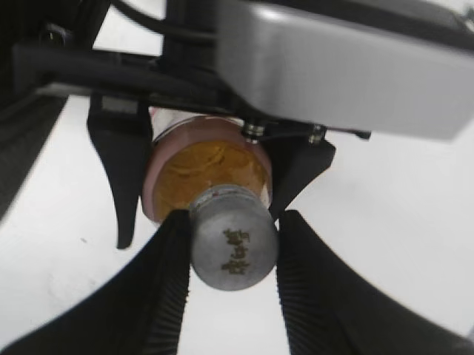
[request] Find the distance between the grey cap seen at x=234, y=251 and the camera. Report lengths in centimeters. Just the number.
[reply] 10.6
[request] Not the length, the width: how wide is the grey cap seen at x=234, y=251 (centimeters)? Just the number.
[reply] 2.5
